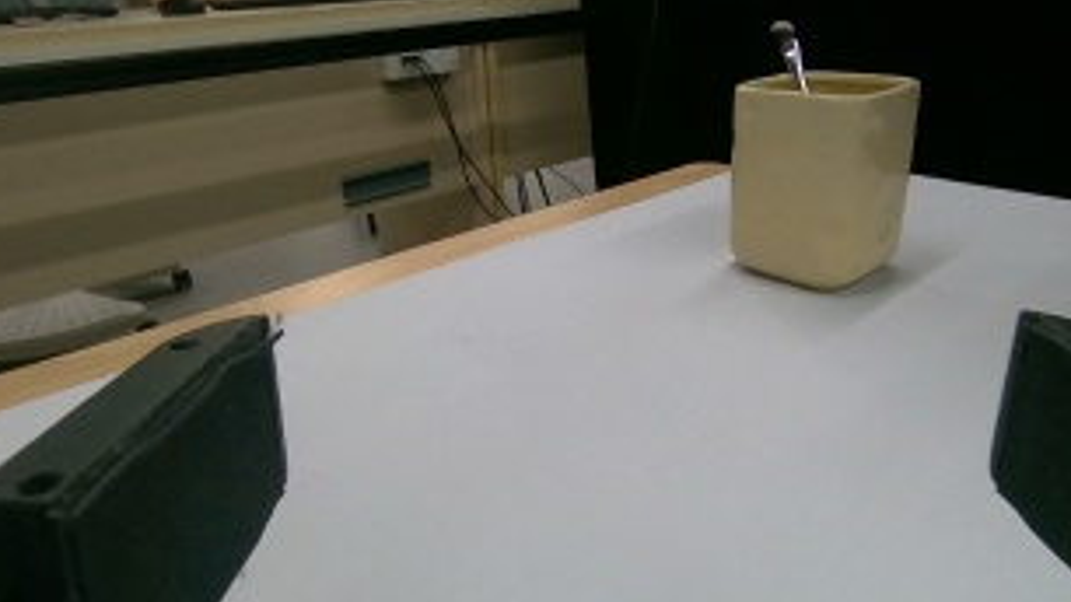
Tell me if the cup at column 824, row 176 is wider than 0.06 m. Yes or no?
yes
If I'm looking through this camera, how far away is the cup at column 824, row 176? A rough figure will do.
40 cm
